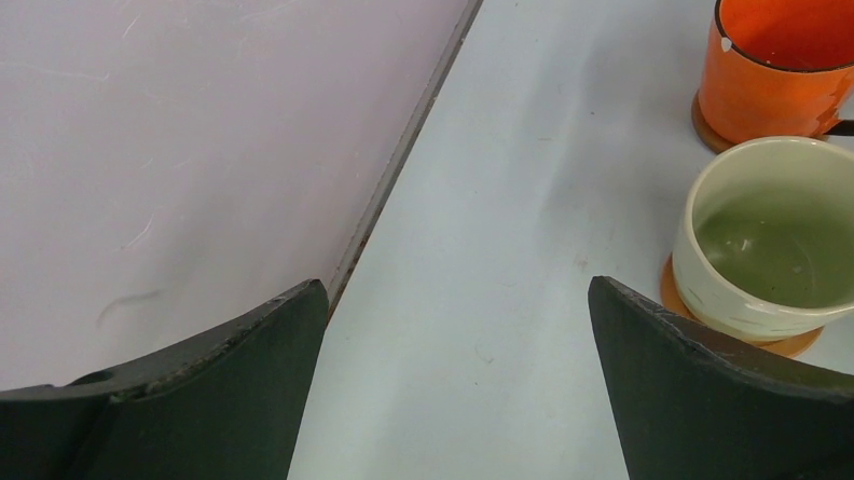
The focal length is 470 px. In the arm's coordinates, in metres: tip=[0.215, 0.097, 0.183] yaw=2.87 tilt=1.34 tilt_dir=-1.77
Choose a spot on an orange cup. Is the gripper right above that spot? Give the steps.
Orange cup: pixel (808, 25)
Spot straight below the gripper: (539, 375)
Gap right in the picture ≈ 0.193 m
Gap up in the picture ≈ 0.192 m
Picture right, in the arm's axes = (cos(yaw), sin(yaw)) = (cos(2.87), sin(2.87)) = (-0.963, 0.268)
Picture up, in the arm's axes = (-sin(yaw), cos(yaw)) = (-0.268, -0.963)
Move = gap right × picture right + gap up × picture up = 0.193 × (-0.963, 0.268) + 0.192 × (-0.268, -0.963) = (-0.237, -0.133) m
Target = tip + move = (0.215, 0.097) + (-0.237, -0.133) = (-0.022, -0.036) m
Distance to move = √((-0.237)² + (-0.133)²) = 0.272 m
Lined up (within 0.02 m)? 0.272 ≥ 0.02, so no
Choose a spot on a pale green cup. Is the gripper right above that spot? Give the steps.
Pale green cup: pixel (785, 264)
Spot straight below the gripper: (539, 375)
Gap right in the picture ≈ 0.151 m
Gap up in the picture ≈ 0.053 m
Picture right, in the arm's axes = (cos(yaw), sin(yaw)) = (cos(2.87), sin(2.87)) = (-0.963, 0.268)
Picture up, in the arm's axes = (-sin(yaw), cos(yaw)) = (-0.268, -0.963)
Move = gap right × picture right + gap up × picture up = 0.151 × (-0.963, 0.268) + 0.053 × (-0.268, -0.963) = (-0.160, -0.011) m
Target = tip + move = (0.215, 0.097) + (-0.160, -0.011) = (0.055, 0.086) m
Distance to move = √((-0.160)² + (-0.011)²) = 0.160 m
Lined up (within 0.02 m)? 0.160 ≥ 0.02, so no
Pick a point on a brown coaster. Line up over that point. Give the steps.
Brown coaster: pixel (713, 140)
Spot straight below the gripper: (539, 375)
Gap right in the picture ≈ 0.135 m
Gap up in the picture ≈ 0.149 m
Picture right, in the arm's axes = (cos(yaw), sin(yaw)) = (cos(2.87), sin(2.87)) = (-0.963, 0.268)
Picture up, in the arm's axes = (-sin(yaw), cos(yaw)) = (-0.268, -0.963)
Move = gap right × picture right + gap up × picture up = 0.135 × (-0.963, 0.268) + 0.149 × (-0.268, -0.963) = (-0.170, -0.107) m
Target = tip + move = (0.215, 0.097) + (-0.170, -0.107) = (0.045, -0.010) m
Distance to move = √((-0.170)² + (-0.107)²) = 0.201 m
Lined up before moving (within 0.02 m)? 0.201 ≥ 0.02, so no
